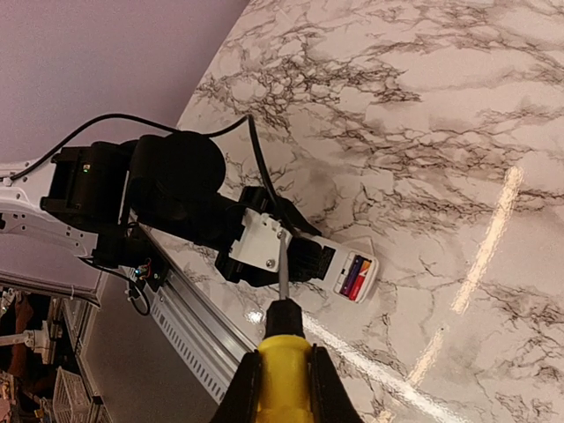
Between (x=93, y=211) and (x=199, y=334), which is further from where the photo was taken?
(x=199, y=334)

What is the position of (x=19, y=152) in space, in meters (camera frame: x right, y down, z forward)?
(-0.585, -0.129, 0.518)

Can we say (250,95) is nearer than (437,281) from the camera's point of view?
No

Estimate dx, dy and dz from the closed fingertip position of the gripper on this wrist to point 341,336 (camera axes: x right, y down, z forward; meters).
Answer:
(0.073, 0.093, 0.227)

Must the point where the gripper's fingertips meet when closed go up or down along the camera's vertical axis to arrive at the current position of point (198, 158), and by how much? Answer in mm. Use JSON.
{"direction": "up", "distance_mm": 89}

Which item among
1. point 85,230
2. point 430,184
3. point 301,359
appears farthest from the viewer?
point 430,184

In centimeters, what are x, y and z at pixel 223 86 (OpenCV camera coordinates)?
(-11.2, -26.5, 61.7)

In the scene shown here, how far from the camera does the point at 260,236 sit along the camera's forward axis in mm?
288

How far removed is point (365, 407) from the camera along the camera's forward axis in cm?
27.6

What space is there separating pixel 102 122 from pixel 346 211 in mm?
609

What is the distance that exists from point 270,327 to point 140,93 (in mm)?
749

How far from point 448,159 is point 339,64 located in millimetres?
237

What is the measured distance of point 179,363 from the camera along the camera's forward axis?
468 millimetres

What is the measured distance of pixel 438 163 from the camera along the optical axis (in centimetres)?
30.5

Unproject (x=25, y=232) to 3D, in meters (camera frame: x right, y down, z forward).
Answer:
(-0.378, 0.034, 0.354)

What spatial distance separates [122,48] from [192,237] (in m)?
0.59

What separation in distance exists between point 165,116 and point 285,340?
777 mm

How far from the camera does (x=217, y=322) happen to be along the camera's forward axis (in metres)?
0.44

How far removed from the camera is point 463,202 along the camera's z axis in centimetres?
27.8

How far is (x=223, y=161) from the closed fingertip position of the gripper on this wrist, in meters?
0.17

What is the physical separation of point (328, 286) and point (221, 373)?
0.750 feet

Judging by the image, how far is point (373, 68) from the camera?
1.286ft

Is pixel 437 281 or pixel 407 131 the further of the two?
pixel 407 131

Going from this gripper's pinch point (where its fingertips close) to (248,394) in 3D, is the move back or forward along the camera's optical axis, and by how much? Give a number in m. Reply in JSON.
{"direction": "back", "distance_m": 0.027}

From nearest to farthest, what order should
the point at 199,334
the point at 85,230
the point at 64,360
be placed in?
the point at 85,230 → the point at 199,334 → the point at 64,360

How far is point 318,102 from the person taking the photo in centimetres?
43.7

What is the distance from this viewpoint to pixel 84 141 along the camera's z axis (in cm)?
61.7
